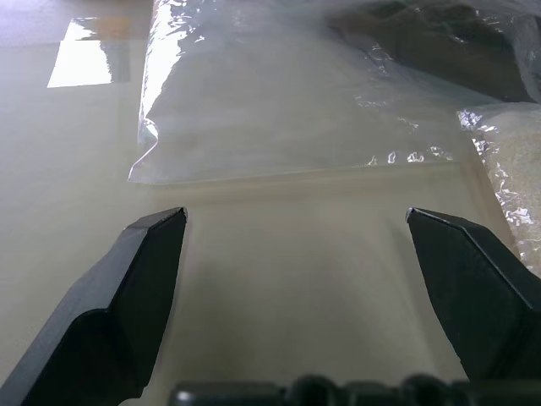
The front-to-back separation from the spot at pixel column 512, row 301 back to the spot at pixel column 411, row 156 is 76mm.
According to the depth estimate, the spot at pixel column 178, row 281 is 102mm from the camera.
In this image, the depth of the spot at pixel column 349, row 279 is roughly 109mm.
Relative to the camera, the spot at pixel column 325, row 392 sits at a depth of 58mm.
